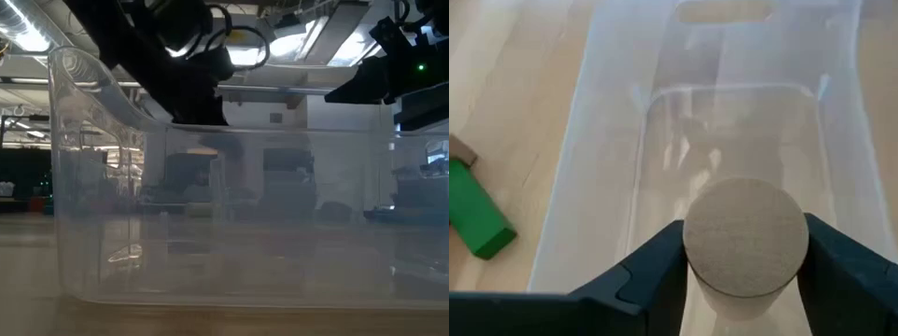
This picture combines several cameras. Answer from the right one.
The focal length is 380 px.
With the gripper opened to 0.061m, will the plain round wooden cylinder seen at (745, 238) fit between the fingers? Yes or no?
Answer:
yes
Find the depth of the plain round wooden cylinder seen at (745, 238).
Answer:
~3.3in
